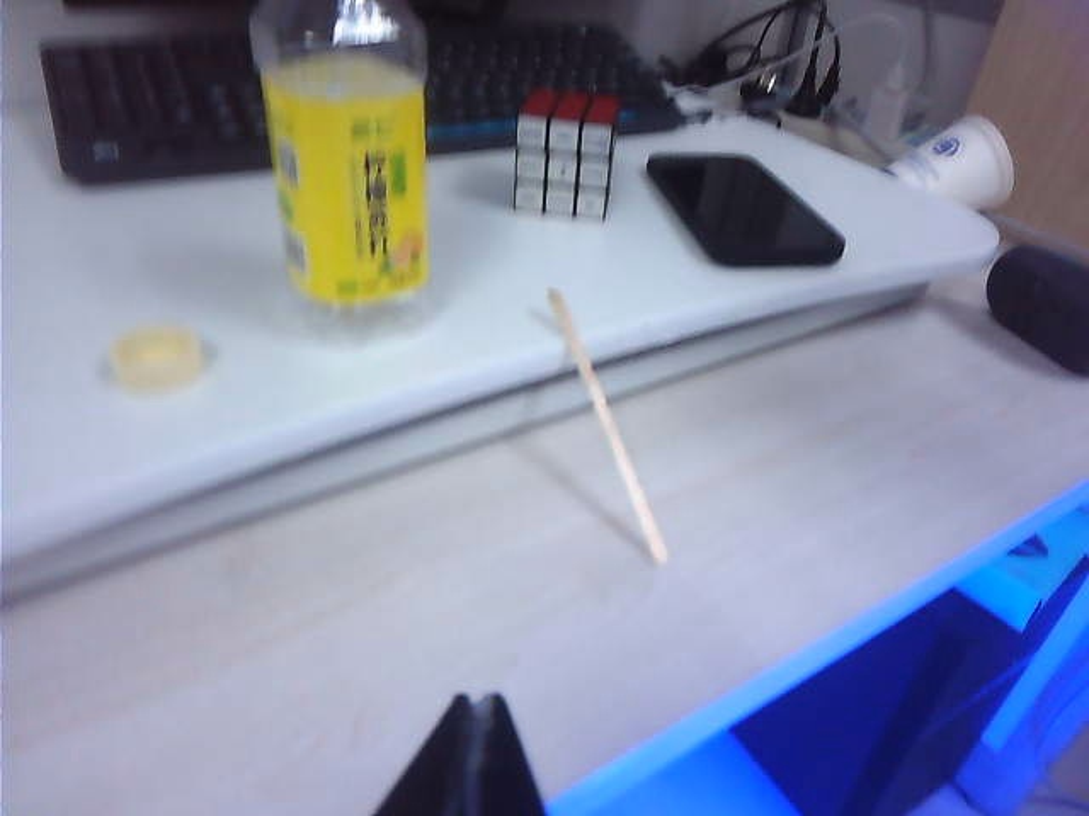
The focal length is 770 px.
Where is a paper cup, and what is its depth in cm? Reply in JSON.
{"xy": [965, 165], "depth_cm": 58.0}
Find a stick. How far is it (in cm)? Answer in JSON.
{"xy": [652, 534], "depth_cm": 33.8}
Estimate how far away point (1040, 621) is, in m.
0.756
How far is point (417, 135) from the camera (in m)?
0.308
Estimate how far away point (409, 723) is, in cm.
26.3
